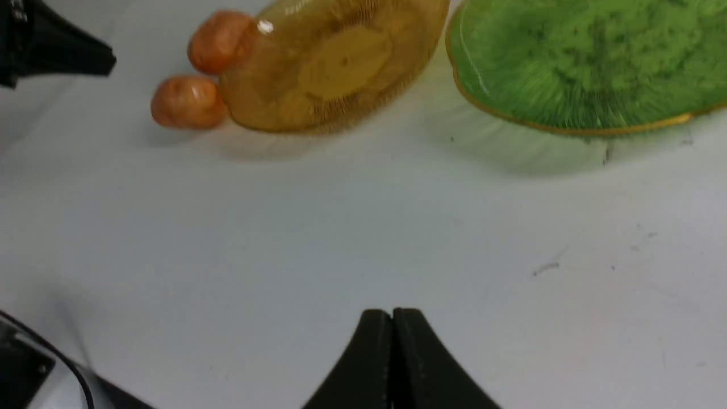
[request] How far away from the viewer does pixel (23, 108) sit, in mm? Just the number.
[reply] 577
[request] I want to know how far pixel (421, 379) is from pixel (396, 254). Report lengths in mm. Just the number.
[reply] 260
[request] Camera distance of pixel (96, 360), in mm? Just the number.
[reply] 383
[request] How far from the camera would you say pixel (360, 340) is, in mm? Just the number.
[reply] 98
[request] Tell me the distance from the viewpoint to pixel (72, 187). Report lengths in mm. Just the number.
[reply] 484
